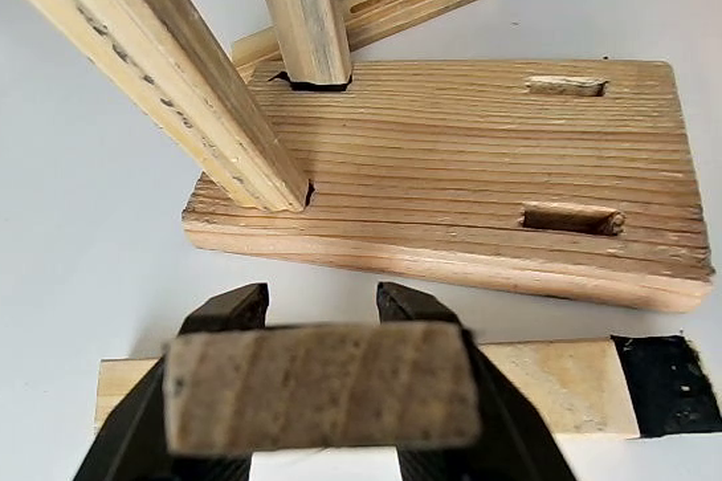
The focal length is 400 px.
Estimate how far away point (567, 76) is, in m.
0.202
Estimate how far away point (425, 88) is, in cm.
21.5
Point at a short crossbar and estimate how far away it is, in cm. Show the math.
Location: (323, 387)
Edges: (318, 323), (323, 448)
Size in the image = √((323 − 318)² + (448 − 323)²) = 125 px
Actual size ≈ 1.7 cm
Distance from the camera = focal length × actual size ÷ size in the image = 400 × 1.7 ÷ 125 = 5.4 cm
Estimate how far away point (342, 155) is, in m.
0.202
